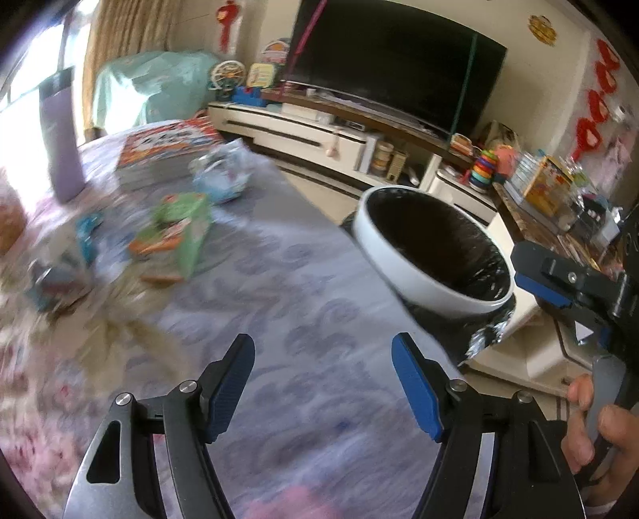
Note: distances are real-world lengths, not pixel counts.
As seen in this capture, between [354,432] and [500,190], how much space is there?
1.094 meters

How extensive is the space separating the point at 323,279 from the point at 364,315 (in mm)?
43

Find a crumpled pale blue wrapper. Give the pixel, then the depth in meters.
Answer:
(221, 173), 0.230 meters

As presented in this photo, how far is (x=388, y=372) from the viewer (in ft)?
0.526

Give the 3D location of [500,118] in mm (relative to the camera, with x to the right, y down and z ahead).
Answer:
(1010, -838, 950)

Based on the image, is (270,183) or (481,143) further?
(481,143)

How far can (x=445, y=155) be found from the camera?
39.82 inches

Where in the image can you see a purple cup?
(59,131)

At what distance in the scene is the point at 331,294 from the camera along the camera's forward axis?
0.195 m

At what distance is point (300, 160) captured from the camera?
4.510 ft

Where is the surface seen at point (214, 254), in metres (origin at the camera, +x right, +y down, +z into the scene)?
(-0.089, -0.011, 0.199)

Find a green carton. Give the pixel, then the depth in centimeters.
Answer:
(187,227), 17.2 centimeters

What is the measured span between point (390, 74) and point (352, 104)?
0.944ft

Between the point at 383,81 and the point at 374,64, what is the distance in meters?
0.108

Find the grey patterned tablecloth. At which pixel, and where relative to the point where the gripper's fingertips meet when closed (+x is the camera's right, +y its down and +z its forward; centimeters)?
[303,279], offset (-1.3, -2.5, 6.9)

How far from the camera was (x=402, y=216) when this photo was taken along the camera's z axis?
0.320 metres

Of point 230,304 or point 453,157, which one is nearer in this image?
point 230,304

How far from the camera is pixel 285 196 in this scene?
27.8cm

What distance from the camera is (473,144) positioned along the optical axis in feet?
3.607

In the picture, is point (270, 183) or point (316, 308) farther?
point (270, 183)

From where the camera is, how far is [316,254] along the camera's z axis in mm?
221
